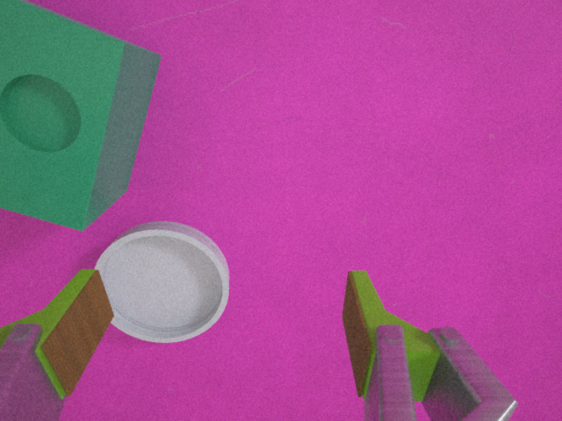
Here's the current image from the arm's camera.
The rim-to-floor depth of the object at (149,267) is 1.0 cm.
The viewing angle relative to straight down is 21°.
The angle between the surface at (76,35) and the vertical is 90°.
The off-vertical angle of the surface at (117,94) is 1°.
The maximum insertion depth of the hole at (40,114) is 0.5 cm.
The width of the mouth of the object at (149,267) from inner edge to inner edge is 7.4 cm.
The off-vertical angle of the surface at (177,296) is 90°.
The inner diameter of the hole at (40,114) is 2.9 cm.
